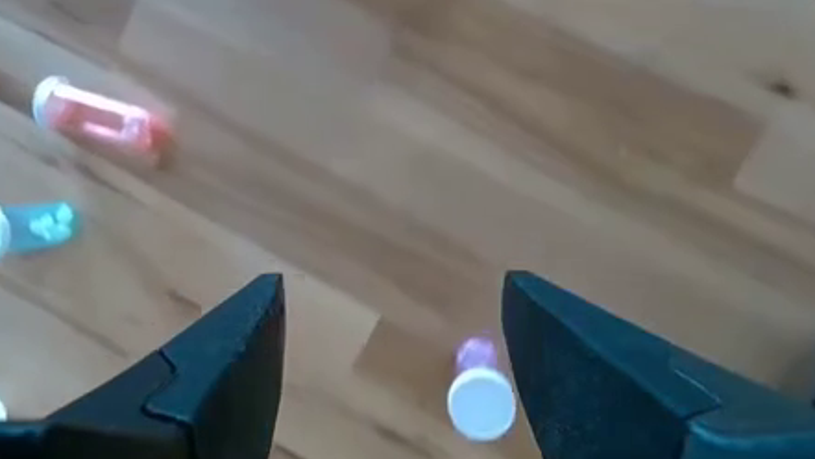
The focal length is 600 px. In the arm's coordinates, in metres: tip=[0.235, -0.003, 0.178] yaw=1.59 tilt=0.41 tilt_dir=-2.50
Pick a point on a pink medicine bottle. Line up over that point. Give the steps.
Pink medicine bottle: at (72, 110)
Spot straight below the gripper: (464, 219)
Error right in the image ≈ -0.208 m
Error up in the image ≈ 0.057 m
Image right, in the arm's axes = (cos(yaw), sin(yaw)) = (cos(1.59), sin(1.59)) = (-0.019, 1.000)
Image up, in the arm's axes = (-sin(yaw), cos(yaw)) = (-1.000, -0.019)
Move = error right × image right + error up × image up = -0.208 × (-0.019, 1.000) + 0.057 × (-1.000, -0.019) = (-0.053, -0.209) m
New position = tip + move = (0.235, -0.003) + (-0.053, -0.209) = (0.182, -0.212) m
Distance to move = √((-0.053)² + (-0.209)²) = 0.216 m
Lined up to begin with (within 0.02 m)? 0.216 ≥ 0.02, so no
